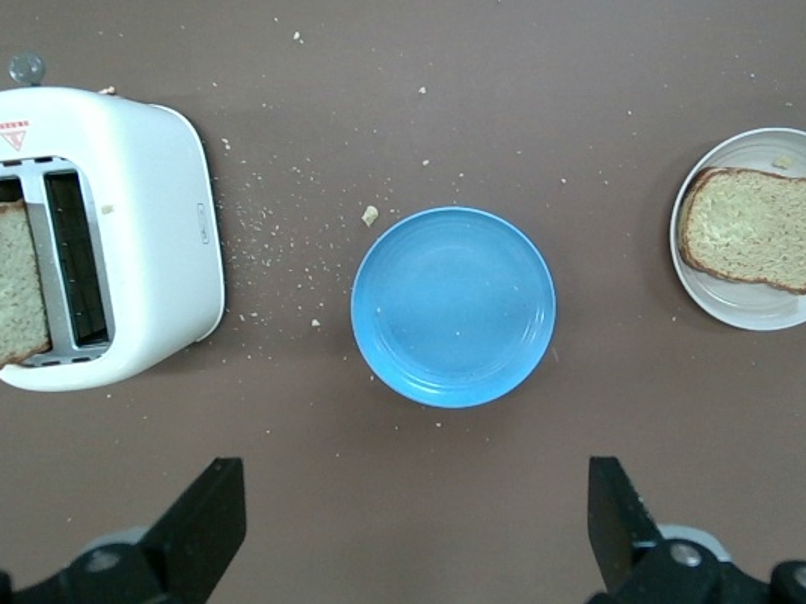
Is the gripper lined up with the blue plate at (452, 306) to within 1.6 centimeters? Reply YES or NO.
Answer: NO
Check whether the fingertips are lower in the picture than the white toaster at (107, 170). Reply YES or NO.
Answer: YES
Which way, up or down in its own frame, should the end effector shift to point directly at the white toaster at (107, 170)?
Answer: up
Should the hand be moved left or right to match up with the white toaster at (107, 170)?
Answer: left
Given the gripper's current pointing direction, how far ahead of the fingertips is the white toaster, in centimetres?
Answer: 25.5 centimeters
